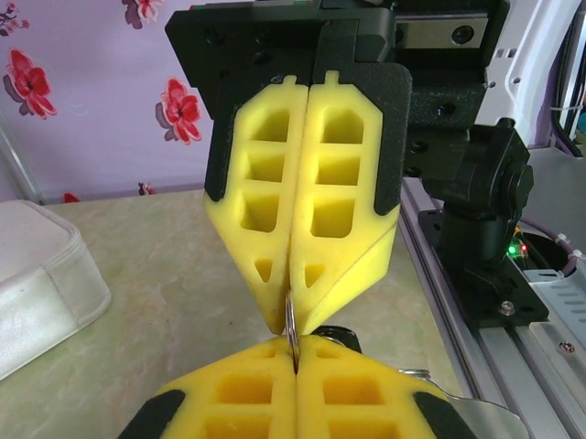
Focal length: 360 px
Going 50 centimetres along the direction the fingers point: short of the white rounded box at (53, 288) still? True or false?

false

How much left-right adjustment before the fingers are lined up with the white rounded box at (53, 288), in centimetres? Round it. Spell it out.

twenty-four centimetres left

